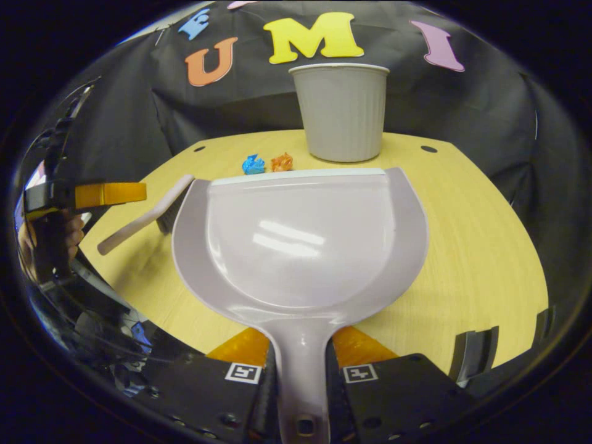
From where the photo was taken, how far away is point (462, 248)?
20.8 centimetres

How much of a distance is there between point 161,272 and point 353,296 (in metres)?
0.276

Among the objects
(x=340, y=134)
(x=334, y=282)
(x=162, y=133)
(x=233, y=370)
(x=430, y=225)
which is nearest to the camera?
(x=233, y=370)

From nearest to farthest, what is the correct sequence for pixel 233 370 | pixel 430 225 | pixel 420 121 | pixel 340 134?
pixel 233 370 < pixel 430 225 < pixel 340 134 < pixel 420 121

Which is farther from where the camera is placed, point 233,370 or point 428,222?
point 428,222

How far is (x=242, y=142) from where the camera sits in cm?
66.5

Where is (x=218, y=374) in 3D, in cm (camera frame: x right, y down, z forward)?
(-3.3, 7.0, 5.6)

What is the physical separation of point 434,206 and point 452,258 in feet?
0.382

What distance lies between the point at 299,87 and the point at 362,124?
0.160 metres

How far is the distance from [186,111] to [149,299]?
101.4 cm

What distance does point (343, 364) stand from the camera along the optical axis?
74 millimetres

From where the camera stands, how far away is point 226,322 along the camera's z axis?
18.6 cm

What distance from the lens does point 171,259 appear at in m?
0.273

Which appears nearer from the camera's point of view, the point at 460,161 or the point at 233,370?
the point at 233,370

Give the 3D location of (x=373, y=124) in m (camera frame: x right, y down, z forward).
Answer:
(0.161, -0.239, 0.364)

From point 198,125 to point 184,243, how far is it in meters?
0.986

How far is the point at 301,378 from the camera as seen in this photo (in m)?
0.077

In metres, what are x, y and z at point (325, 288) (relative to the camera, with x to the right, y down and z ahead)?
(0.025, 0.062, 0.159)

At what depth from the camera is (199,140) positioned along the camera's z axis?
91.7 centimetres

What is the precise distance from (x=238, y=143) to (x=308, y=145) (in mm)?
321

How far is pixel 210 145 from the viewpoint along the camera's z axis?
723 millimetres

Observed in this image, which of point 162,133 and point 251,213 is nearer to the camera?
point 251,213

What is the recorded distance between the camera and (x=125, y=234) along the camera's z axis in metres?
0.210
